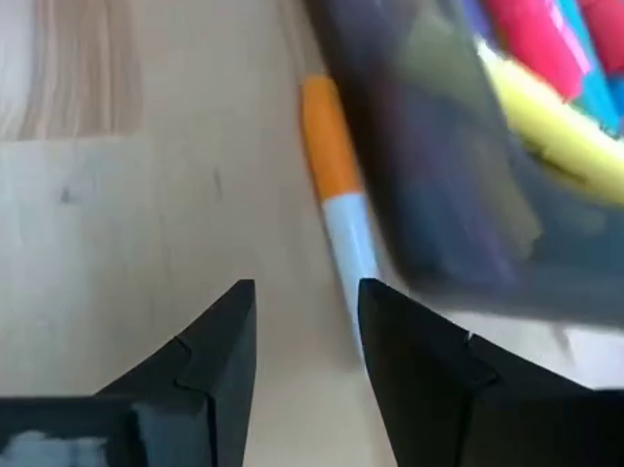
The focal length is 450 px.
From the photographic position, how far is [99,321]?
10.7 centimetres

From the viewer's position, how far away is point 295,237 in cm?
13.4

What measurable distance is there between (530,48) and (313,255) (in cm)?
9.6

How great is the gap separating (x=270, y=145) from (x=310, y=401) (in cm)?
7.6

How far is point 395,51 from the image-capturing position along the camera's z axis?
12.6cm

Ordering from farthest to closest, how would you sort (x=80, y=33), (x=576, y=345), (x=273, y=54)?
1. (x=576, y=345)
2. (x=273, y=54)
3. (x=80, y=33)

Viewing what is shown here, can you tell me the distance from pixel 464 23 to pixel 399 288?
78 millimetres

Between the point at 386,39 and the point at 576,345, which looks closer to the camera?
the point at 386,39

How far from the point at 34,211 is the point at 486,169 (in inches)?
4.67

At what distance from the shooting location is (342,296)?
0.137m

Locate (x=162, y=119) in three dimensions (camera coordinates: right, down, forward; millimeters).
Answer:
(-43, -32, 124)

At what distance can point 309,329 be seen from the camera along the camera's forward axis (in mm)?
131

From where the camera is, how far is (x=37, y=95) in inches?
4.36

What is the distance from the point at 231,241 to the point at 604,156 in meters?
0.115

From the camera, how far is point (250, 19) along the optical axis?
0.467ft

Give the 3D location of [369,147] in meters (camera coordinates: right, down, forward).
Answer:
(0.017, -0.027, 0.139)

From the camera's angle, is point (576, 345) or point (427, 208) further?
point (576, 345)

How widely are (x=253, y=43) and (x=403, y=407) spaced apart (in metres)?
0.114

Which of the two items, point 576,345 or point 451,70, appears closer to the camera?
point 451,70

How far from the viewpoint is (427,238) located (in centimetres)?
13.2

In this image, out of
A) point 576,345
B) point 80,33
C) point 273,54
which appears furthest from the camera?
point 576,345

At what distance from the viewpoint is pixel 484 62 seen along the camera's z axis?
0.129 metres

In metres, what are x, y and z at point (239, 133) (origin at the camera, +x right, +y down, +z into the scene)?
(-0.022, -0.030, 0.133)
